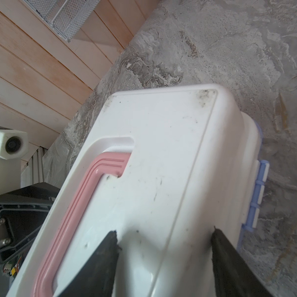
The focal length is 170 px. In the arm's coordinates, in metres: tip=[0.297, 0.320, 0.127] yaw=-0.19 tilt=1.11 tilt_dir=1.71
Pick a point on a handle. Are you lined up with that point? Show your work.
Handle: at (78, 205)
Where the gripper would land if lowered vertically: (159, 240)
Error right in the picture ≈ -0.070 m
Error up in the picture ≈ 0.025 m
Picture right, in the arm's axes = (cos(yaw), sin(yaw)) = (cos(-0.19), sin(-0.19)) = (0.982, -0.189)
Picture up, in the arm's axes = (-sin(yaw), cos(yaw)) = (0.189, 0.982)
Move = error right × picture right + error up × picture up = -0.070 × (0.982, -0.189) + 0.025 × (0.189, 0.982) = (-0.064, 0.038) m
New position = tip + move = (0.297, 0.320) + (-0.064, 0.038) = (0.233, 0.358) m
Length of the move = √((-0.064)² + 0.038²) = 0.074 m
Lined up (within 0.02 m)? 0.074 ≥ 0.02, so no
